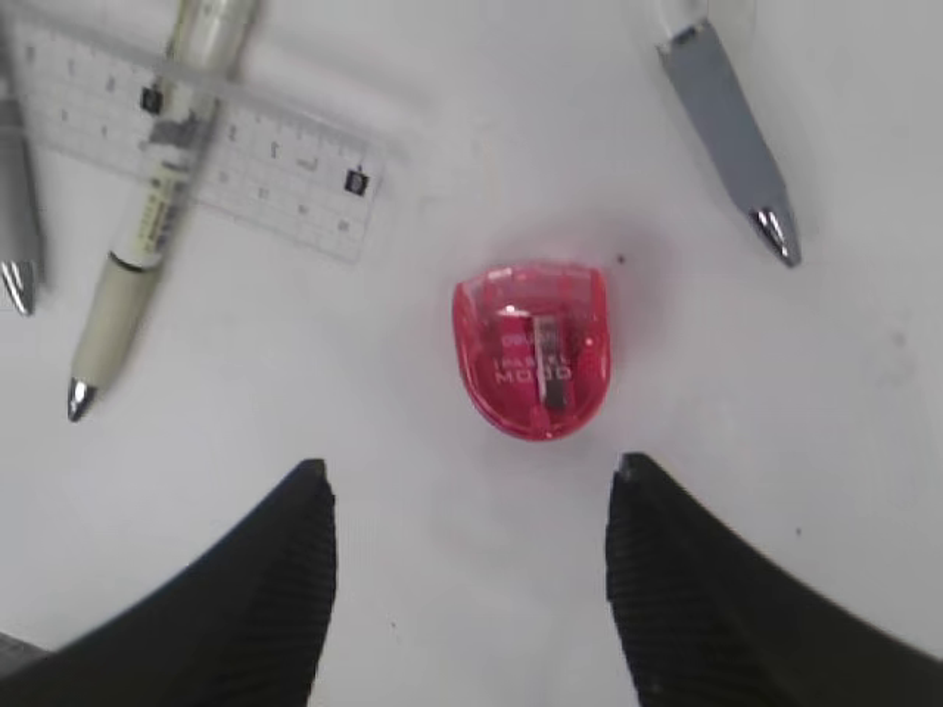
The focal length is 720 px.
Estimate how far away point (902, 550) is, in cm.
19.0
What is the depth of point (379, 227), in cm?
18.2
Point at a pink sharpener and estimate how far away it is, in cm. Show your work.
Pixel: (534, 349)
Opposite edges: (526, 264), (540, 440)
Span in the image = √((540 - 526)² + (440 - 264)²) = 177 px
True span ≈ 4.3 cm
Distance = focal length · true span / span in the image = 720 · 4.3 / 177 = 17.5 cm
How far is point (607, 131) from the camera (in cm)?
16.6
